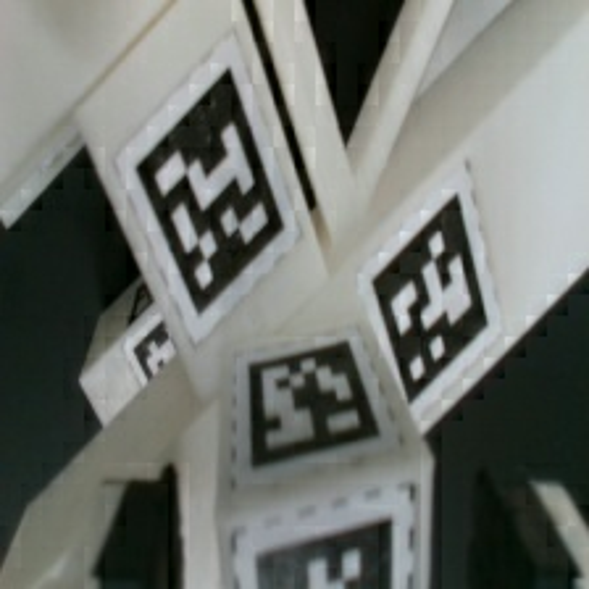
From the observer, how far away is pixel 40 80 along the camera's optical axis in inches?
2.81

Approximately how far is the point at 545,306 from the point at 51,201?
179 mm

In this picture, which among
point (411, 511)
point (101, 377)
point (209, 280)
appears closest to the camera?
point (411, 511)

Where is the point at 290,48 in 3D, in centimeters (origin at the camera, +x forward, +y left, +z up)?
(8.2, 0.2, 2.7)

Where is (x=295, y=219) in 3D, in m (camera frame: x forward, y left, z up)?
(0.083, 0.001, 0.008)

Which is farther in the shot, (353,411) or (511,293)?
(511,293)

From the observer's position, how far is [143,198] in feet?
0.26

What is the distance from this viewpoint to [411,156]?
0.09 meters

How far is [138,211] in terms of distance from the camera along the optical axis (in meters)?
0.08

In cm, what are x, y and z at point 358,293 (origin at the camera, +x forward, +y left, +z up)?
(8.8, -1.3, 0.0)

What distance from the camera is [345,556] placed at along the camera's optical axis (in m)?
0.06

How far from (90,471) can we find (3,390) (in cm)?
12.6

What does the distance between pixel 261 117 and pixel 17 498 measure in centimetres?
19.2

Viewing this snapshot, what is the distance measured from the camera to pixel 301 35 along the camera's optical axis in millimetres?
82

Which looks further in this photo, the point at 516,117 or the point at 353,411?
the point at 516,117

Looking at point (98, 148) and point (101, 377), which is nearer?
point (98, 148)

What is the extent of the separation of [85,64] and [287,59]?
3.6 cm

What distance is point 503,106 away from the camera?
8.4cm

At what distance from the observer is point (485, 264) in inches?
3.55

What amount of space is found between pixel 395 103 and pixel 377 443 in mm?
42

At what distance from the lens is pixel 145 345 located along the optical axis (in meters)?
0.16

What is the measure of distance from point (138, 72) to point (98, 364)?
0.348 feet

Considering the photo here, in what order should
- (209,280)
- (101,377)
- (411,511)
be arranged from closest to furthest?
(411,511) < (209,280) < (101,377)
